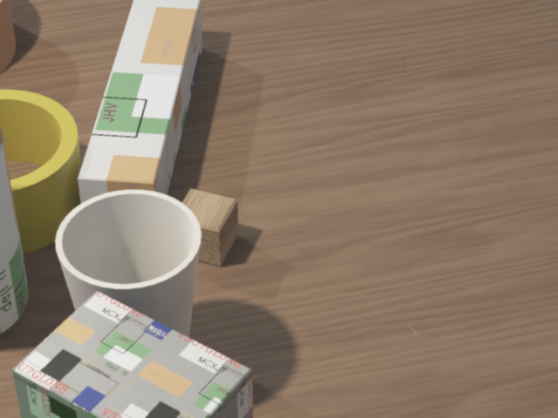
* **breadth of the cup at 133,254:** 0.068 m
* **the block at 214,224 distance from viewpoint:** 0.803 m
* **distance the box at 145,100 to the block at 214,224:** 0.107 m
